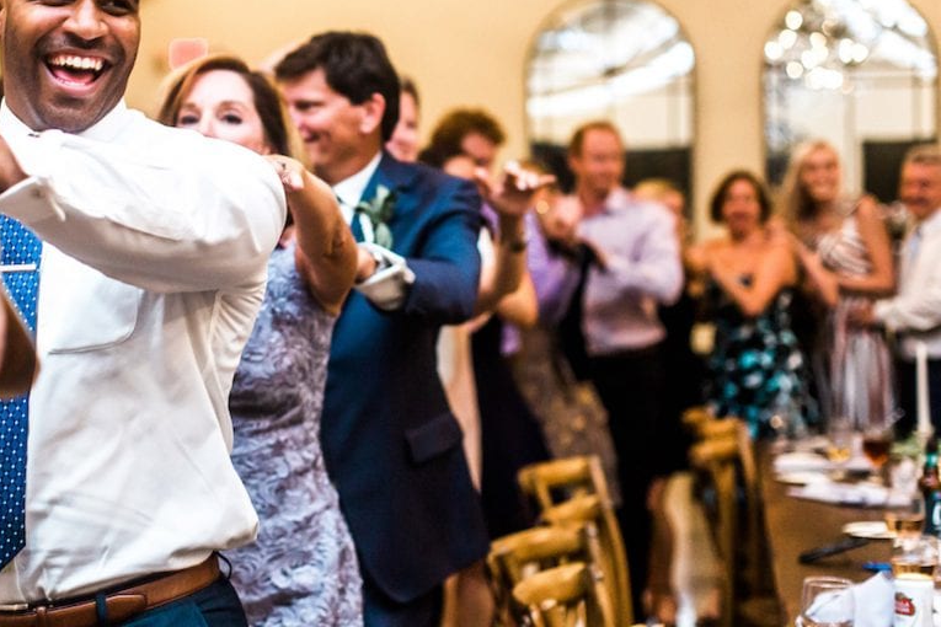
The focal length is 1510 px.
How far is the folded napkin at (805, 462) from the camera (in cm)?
433.6
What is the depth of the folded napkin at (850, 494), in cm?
373.4
